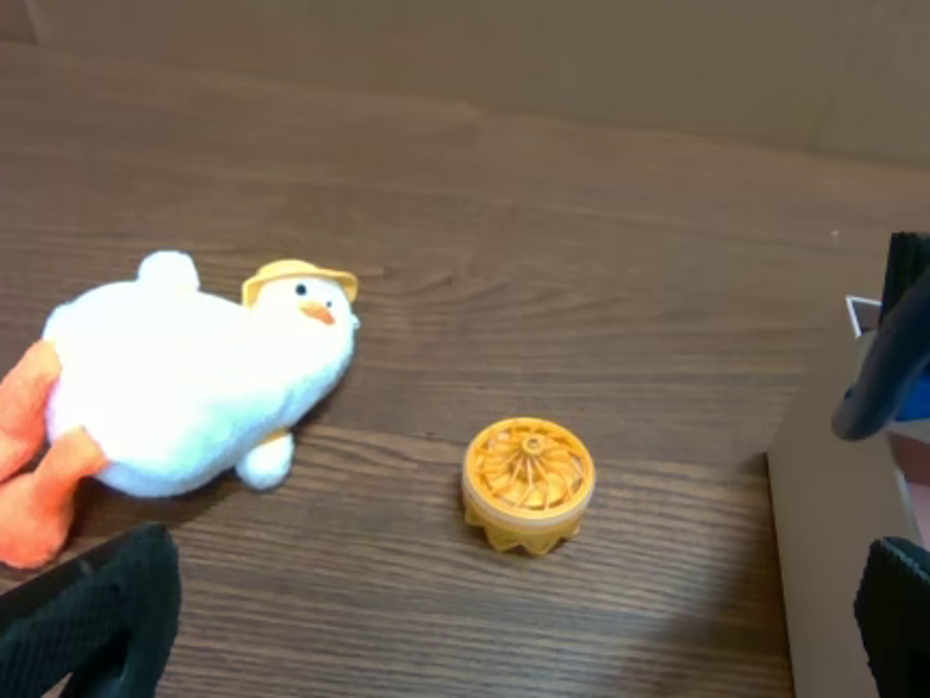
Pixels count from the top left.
right or left: gripper position relative to the white plush duck in the photo?
right
For the small yellow round toy to end up at the white plush duck, does it shift right or left?
left
